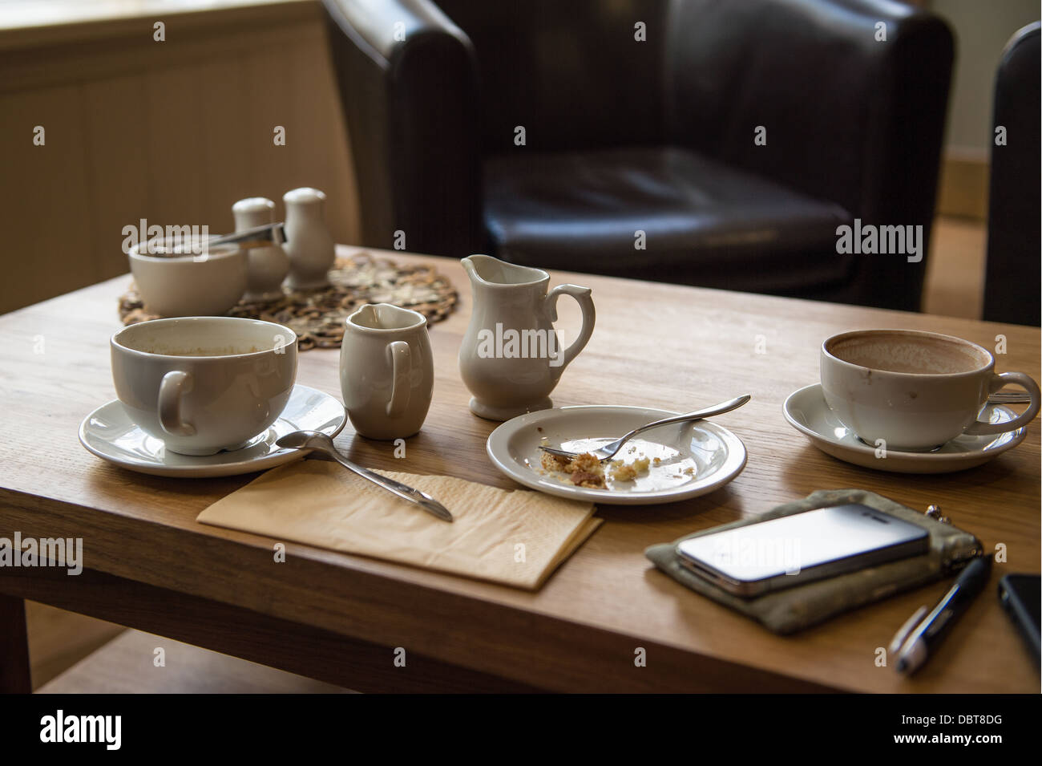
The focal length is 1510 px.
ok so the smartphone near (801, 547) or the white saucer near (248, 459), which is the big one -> white saucer
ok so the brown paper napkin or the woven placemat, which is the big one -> woven placemat
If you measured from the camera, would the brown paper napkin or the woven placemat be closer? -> brown paper napkin
